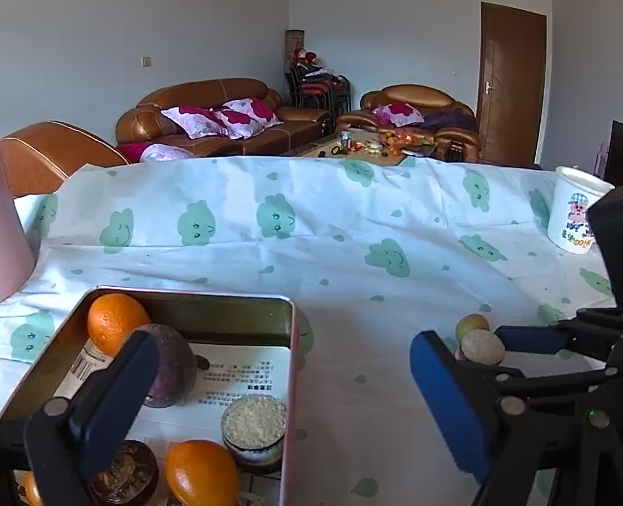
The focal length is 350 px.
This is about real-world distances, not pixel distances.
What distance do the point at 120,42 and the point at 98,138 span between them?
1661 millimetres

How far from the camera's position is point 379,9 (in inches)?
138.14

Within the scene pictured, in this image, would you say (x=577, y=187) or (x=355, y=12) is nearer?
(x=577, y=187)

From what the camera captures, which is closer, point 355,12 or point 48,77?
point 48,77

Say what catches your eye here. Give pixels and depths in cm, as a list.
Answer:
- dark purple fruit (169, 372): 16.3 cm

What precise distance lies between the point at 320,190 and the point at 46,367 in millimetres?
340

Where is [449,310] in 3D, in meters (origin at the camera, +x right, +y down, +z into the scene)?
(0.118, 0.049, 0.276)

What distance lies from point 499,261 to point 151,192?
41.1cm

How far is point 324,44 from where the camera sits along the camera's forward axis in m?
3.999

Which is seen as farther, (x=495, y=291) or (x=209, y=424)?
(x=495, y=291)

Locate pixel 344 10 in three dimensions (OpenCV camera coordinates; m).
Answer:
(0.498, -3.136, 3.679)

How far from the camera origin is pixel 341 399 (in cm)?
19.9

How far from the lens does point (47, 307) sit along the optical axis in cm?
23.5

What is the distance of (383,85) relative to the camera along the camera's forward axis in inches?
155.87

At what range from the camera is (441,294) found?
29.4 centimetres

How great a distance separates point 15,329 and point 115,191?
0.213 meters

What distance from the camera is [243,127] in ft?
8.515

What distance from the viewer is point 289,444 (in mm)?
127
